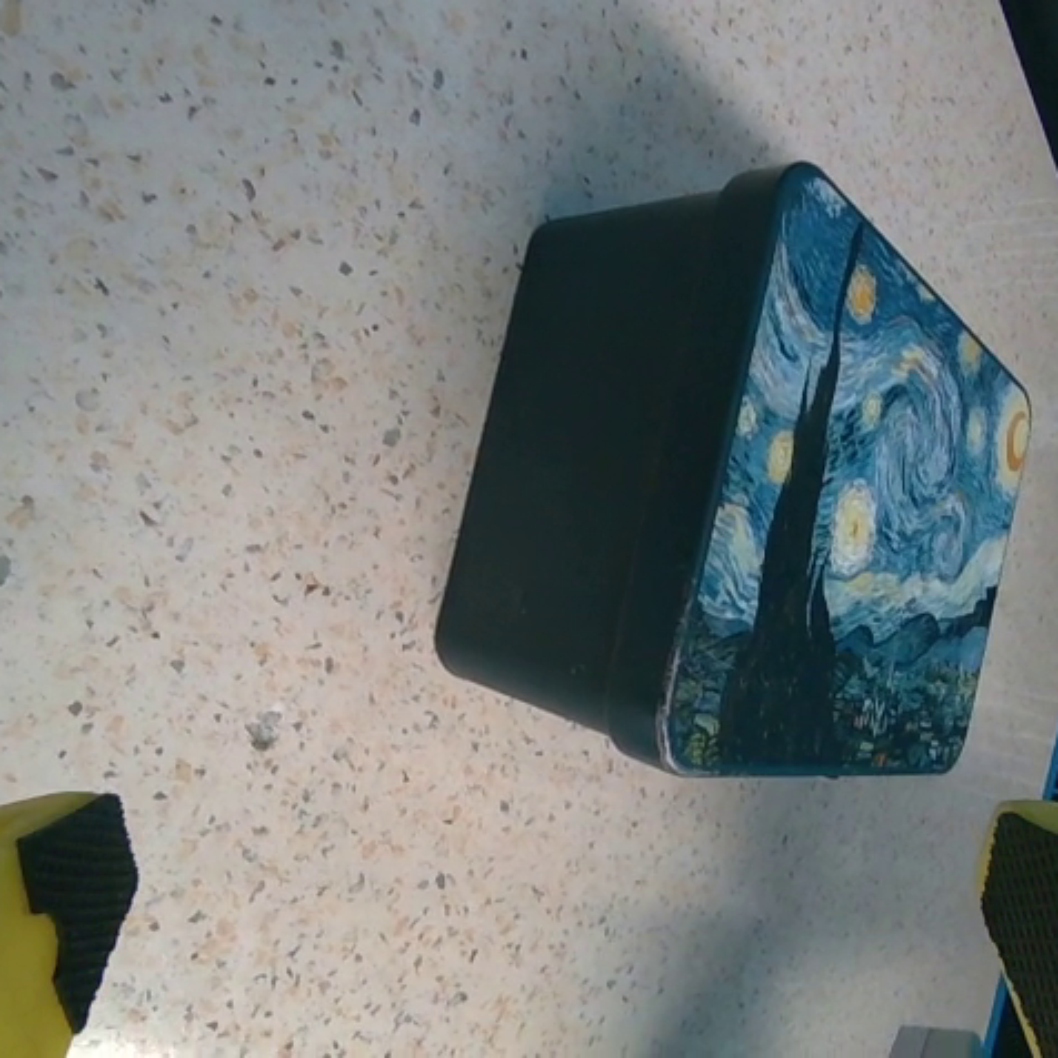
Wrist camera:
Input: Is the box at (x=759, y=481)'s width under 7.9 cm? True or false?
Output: false
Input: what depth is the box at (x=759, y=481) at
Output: 0.178 m
